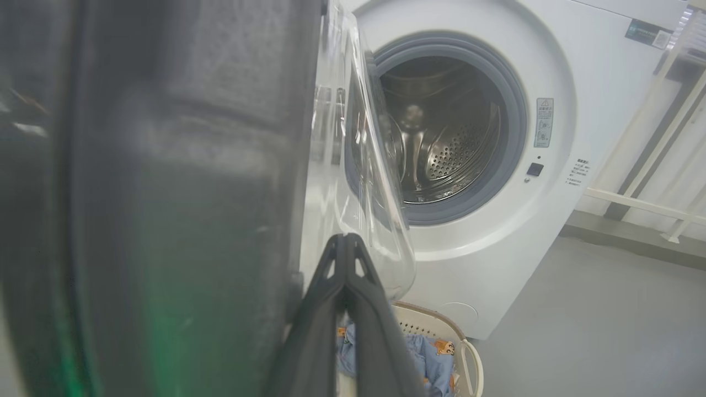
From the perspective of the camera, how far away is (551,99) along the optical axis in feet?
1.415

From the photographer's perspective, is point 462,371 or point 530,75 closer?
point 530,75

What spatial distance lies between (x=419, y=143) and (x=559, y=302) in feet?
2.667

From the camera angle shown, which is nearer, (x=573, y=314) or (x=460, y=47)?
(x=460, y=47)

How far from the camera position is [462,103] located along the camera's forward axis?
1.513ft

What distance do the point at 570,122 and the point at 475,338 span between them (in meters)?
0.530

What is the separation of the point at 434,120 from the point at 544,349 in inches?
27.39

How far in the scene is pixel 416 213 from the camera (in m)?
0.565

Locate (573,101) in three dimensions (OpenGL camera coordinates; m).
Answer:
(0.346, 0.173, -0.417)

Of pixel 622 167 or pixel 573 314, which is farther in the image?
pixel 622 167

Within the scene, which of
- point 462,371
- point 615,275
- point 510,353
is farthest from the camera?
point 615,275

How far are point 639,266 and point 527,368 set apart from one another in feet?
3.496

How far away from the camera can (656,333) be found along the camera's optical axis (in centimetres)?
84.0

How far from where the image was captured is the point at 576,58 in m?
0.385

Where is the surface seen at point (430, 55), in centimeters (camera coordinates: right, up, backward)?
(12.1, 24.5, -42.5)

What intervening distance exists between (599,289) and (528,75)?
1019 millimetres

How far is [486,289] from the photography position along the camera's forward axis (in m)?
0.602

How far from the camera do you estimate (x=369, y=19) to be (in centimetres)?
41.1

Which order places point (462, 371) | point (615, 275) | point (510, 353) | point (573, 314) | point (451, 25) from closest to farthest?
point (451, 25)
point (462, 371)
point (510, 353)
point (573, 314)
point (615, 275)

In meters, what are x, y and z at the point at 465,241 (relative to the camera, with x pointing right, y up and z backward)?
(0.234, -0.064, -0.569)

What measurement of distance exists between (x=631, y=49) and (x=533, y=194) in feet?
0.832

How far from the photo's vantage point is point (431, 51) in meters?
0.422

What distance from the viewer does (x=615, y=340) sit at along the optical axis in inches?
31.06
